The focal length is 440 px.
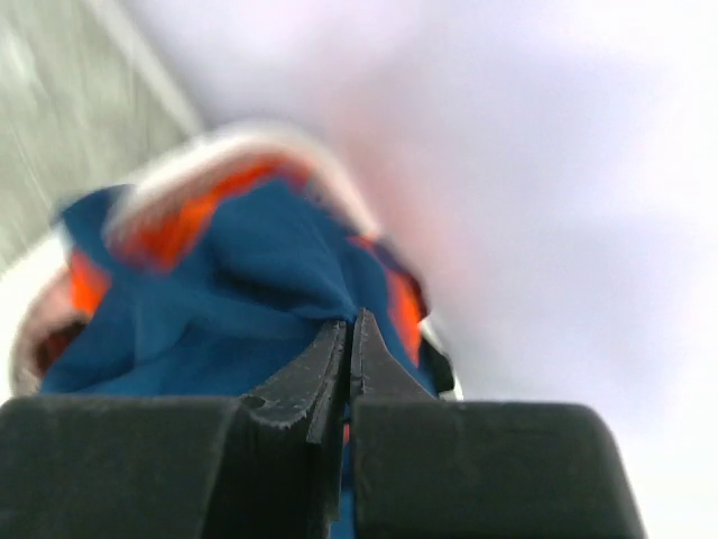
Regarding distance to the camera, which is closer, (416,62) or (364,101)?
(416,62)

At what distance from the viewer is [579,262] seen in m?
0.235

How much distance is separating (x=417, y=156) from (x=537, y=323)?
138 millimetres

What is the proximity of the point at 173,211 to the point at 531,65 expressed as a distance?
20.5 centimetres

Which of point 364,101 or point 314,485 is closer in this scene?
point 314,485

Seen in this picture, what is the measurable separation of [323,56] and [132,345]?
177 mm

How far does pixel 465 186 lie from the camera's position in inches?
9.78

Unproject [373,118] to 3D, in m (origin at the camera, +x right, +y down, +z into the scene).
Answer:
(0.003, -0.086, 0.254)

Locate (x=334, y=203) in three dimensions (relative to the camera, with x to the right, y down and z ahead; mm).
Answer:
(-24, -46, 320)

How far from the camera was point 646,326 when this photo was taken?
237mm

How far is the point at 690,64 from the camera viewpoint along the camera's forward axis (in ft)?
0.479

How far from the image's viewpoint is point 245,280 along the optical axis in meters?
0.177

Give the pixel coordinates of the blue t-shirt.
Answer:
[259,282]

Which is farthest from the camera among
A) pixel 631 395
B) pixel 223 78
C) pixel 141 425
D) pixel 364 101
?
pixel 223 78

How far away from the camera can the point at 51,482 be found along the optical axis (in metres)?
0.030

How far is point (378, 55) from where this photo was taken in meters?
0.221

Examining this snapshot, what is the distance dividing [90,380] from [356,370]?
0.498ft

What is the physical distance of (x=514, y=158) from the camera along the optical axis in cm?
21.5
